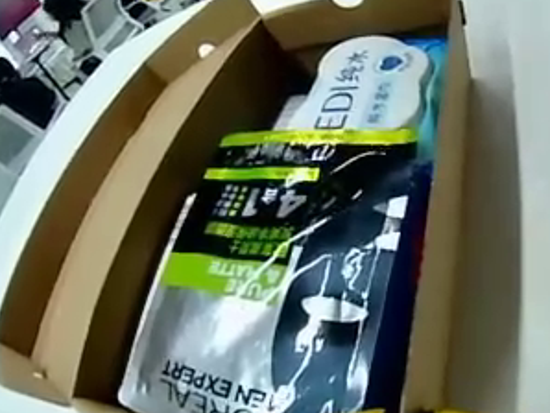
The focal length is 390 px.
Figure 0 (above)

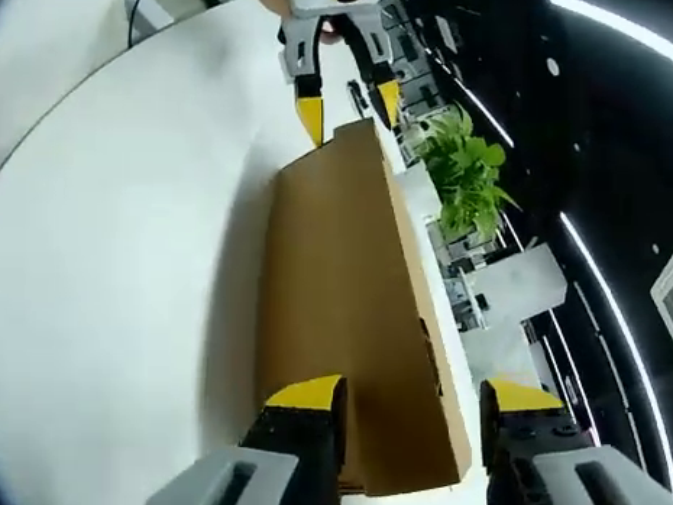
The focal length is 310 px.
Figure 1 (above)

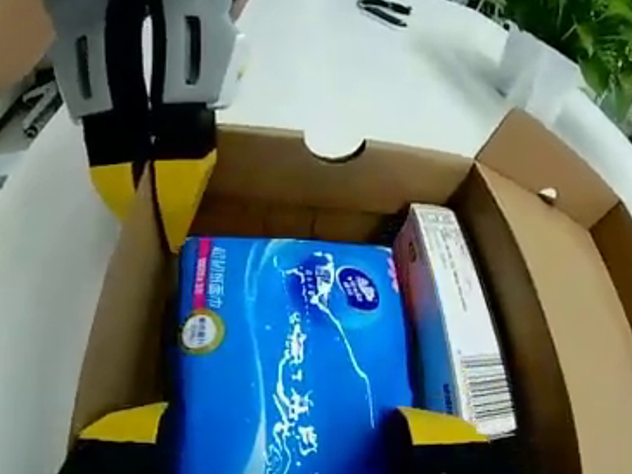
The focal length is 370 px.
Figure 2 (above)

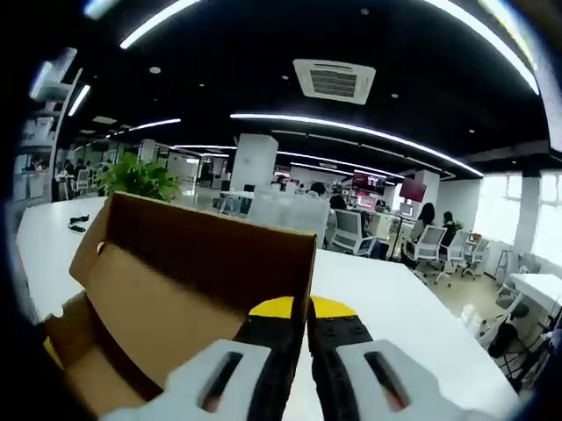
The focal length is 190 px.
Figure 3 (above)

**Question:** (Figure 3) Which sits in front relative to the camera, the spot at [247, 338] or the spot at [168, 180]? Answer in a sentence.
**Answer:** Of the spot at [247, 338] and the spot at [168, 180], the lower depth value goes to the spot at [247, 338].

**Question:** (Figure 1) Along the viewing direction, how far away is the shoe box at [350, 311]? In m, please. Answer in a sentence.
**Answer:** Looking through the camera, the shoe box at [350, 311] is about 0.157m away.

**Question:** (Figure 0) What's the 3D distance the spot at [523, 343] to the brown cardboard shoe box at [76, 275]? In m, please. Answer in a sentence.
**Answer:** The distance from the spot at [523, 343] to the brown cardboard shoe box at [76, 275] is 0.268m.

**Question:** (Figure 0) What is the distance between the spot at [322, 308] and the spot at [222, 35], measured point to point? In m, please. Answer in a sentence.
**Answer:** As the crow flies, the spot at [322, 308] to the spot at [222, 35] is 0.272m.

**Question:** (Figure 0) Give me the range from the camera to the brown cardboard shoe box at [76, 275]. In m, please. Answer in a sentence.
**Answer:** The range from the camera to the brown cardboard shoe box at [76, 275] is 0.236m.

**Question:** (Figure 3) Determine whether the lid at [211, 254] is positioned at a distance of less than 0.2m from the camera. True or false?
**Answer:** true

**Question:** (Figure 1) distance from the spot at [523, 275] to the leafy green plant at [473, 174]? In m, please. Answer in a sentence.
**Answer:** In the real scene, the spot at [523, 275] and the leafy green plant at [473, 174] are separated by 4.995m, point to point.

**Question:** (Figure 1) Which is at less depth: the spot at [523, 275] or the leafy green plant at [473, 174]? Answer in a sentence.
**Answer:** From the camera's viewpoint, the closer of the spot at [523, 275] and the leafy green plant at [473, 174] is the leafy green plant at [473, 174].

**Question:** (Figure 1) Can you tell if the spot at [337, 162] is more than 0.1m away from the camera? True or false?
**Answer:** true

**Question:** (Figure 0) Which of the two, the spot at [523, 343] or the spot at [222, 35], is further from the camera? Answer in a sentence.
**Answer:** Ranking the spot at [523, 343] and the spot at [222, 35] by depth, the farther comes out as the spot at [222, 35].

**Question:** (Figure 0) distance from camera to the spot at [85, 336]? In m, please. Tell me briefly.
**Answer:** The depth of the spot at [85, 336] is 0.167m.

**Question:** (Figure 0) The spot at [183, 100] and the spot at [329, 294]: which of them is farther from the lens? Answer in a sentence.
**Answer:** Of the spot at [183, 100] and the spot at [329, 294], the camera is farther from the spot at [183, 100].

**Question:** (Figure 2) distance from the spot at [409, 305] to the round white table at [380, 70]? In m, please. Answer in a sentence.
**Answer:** A string stretched from the spot at [409, 305] to the round white table at [380, 70] would measure 0.399m.

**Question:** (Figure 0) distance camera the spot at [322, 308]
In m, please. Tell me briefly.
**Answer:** Measured from the camera, the spot at [322, 308] is 0.143m away.

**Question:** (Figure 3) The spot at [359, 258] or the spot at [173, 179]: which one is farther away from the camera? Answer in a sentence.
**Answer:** Looking at the spot at [359, 258] and the spot at [173, 179], the one further back is the spot at [359, 258].

